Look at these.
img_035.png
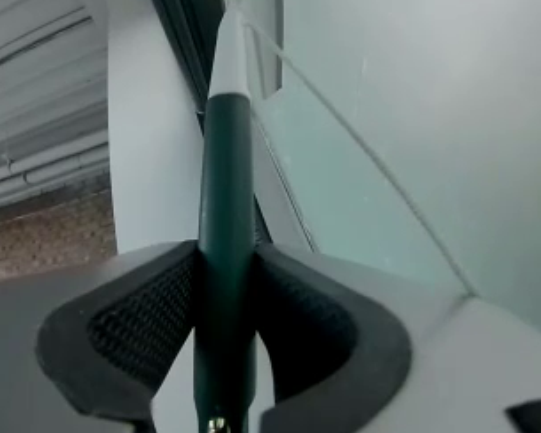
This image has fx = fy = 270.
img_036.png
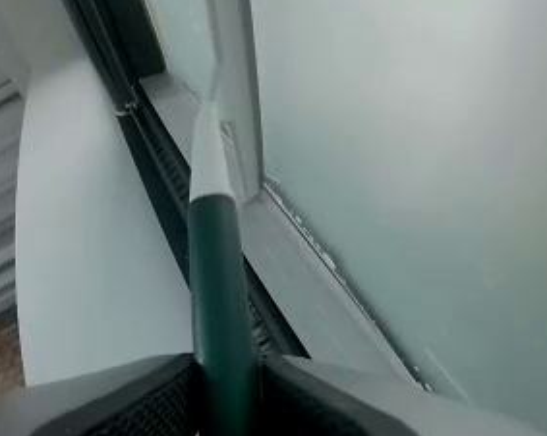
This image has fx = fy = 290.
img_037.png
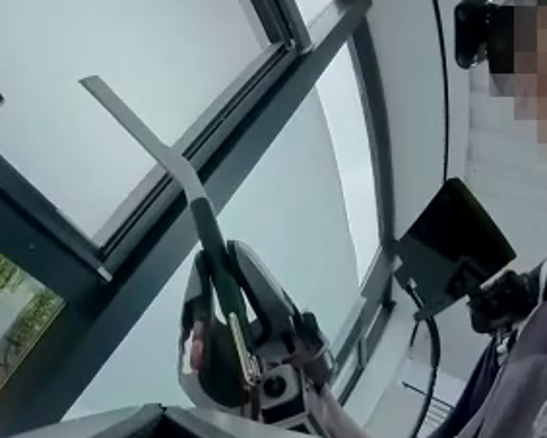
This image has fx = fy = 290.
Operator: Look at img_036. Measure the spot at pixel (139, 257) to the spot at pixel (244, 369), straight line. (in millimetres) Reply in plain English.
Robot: The real-world distance between the spot at pixel (139, 257) and the spot at pixel (244, 369) is approximately 301 mm.
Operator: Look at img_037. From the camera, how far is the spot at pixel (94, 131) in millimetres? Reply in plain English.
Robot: The distance between the lens and the spot at pixel (94, 131) is 444 mm.
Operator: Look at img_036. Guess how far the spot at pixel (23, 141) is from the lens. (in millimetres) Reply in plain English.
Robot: Measured from the camera, the spot at pixel (23, 141) is 515 mm away.
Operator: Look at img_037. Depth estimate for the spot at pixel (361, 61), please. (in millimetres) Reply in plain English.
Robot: The spot at pixel (361, 61) is at a depth of 1447 mm.
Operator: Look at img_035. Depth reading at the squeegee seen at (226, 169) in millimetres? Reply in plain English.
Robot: The z-distance from the camera to the squeegee seen at (226, 169) is 107 mm.
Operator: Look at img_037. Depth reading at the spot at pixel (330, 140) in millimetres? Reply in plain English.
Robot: Looking through the camera, the spot at pixel (330, 140) is about 1248 mm away.
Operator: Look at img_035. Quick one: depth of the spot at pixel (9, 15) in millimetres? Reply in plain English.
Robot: The spot at pixel (9, 15) is at a depth of 691 mm.
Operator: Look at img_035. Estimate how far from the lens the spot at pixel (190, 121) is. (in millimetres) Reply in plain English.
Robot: The camera's distance to the spot at pixel (190, 121) comes out to 606 mm.
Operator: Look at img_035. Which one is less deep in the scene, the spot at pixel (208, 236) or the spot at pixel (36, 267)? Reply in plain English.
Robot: For the spot at pixel (208, 236) versus the spot at pixel (36, 267), closer to the camera is the spot at pixel (208, 236).
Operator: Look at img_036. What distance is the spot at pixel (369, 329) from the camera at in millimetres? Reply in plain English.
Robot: Along the camera's viewing axis, the spot at pixel (369, 329) is 206 mm out.
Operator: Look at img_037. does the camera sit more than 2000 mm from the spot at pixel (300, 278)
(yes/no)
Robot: no
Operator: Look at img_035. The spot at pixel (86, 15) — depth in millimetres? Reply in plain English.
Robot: The spot at pixel (86, 15) is at a depth of 904 mm.
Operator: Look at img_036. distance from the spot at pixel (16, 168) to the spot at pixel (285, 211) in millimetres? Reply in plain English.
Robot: Between the spot at pixel (16, 168) and the spot at pixel (285, 211), the distance is 1719 mm.
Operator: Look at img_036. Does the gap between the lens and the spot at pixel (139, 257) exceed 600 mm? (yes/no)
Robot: no
